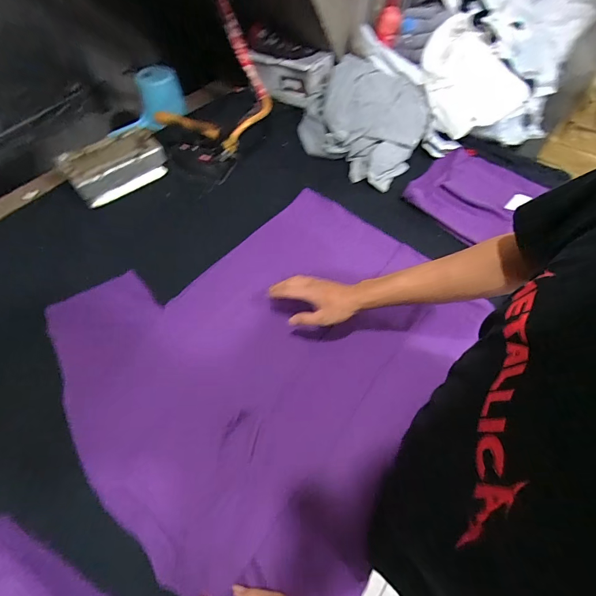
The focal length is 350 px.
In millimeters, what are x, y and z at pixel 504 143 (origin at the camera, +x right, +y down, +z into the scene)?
(579, -433, 973)

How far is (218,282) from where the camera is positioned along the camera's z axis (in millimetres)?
713

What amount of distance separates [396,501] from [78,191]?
0.902m

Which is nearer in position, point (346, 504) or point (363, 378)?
point (346, 504)

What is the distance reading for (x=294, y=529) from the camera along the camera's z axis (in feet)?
1.707

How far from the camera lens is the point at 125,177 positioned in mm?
850

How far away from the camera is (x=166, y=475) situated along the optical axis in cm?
53.8

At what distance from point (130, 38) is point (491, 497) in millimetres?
1373

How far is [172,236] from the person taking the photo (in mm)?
997

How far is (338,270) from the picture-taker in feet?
2.487

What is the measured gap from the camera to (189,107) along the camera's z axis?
107.7 centimetres

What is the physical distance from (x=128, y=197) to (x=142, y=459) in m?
0.642

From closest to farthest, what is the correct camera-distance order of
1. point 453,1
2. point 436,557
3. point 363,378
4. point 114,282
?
point 436,557 < point 363,378 < point 114,282 < point 453,1

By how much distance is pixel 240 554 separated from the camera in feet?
1.622

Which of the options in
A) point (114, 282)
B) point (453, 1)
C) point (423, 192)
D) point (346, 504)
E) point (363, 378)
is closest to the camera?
point (346, 504)

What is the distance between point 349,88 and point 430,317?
0.612 meters

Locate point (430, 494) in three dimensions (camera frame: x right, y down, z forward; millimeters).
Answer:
(199, 297, 522)

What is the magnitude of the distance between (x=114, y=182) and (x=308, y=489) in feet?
2.629

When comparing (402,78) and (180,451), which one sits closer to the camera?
(180,451)

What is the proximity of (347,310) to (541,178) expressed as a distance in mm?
706

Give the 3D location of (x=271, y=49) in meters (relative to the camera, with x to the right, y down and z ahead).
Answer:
(-0.074, -0.691, 0.962)

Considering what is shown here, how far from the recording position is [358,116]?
34.51 inches
